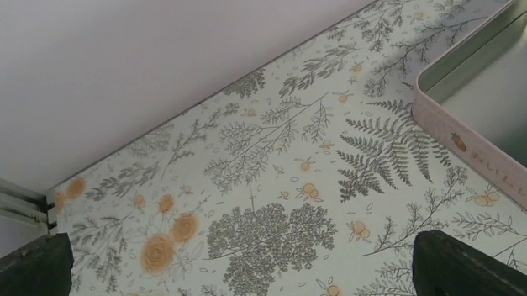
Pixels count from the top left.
Operator: Ignoring left-right and up-down, how far ahead of the fingers along the gripper's axis is the shiny metal tin seen at column 500, row 105 in inches?
Robot: 9.9
Operator: how much left or right till im lined up with the shiny metal tin seen at column 500, row 105
(Unit: inches) Count left as positive.
Robot: -9.9
